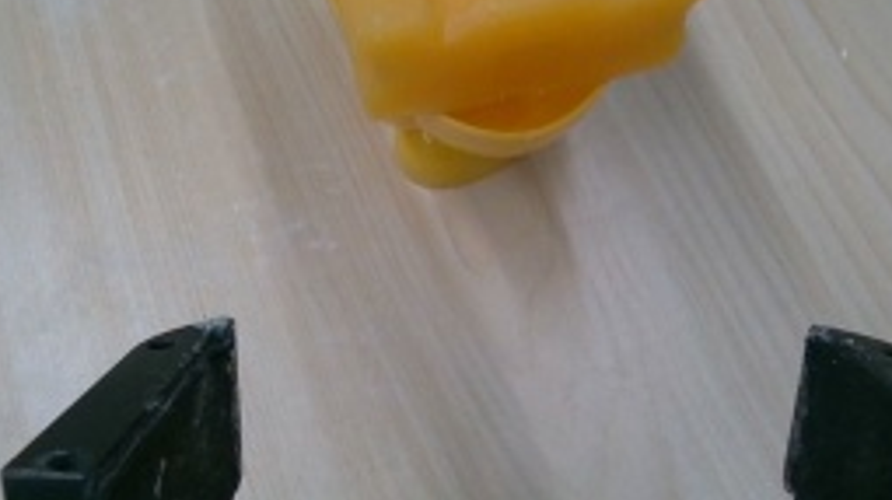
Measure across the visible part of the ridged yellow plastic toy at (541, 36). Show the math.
Physical size ~ 6.7 cm
Endpoints: (348, 36), (680, 36)
Size in the image = 680 - 348 = 332 px
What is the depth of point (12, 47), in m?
0.24
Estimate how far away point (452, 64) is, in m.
0.14
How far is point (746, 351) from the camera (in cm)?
20.7
